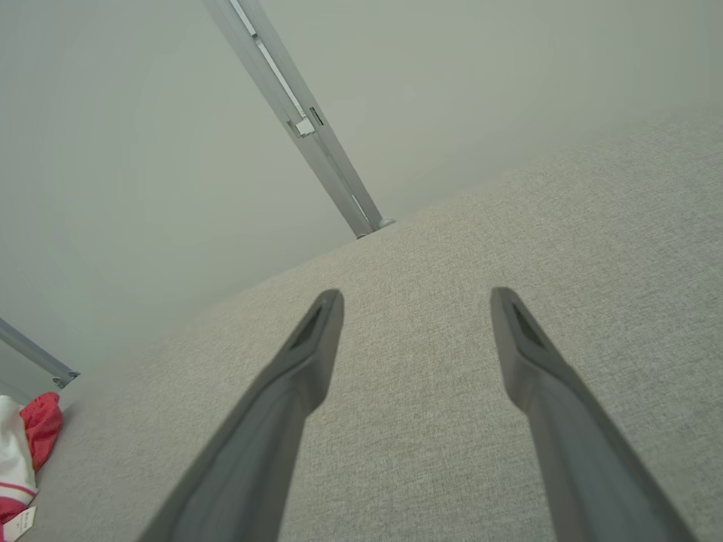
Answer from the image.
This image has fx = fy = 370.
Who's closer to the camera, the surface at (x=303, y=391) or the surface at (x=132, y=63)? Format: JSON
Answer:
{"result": "surface at (x=303, y=391)"}
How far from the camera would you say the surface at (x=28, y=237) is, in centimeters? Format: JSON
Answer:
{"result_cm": 77.2}
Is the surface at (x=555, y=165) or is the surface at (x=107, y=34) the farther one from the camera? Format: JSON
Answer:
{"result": "surface at (x=107, y=34)"}
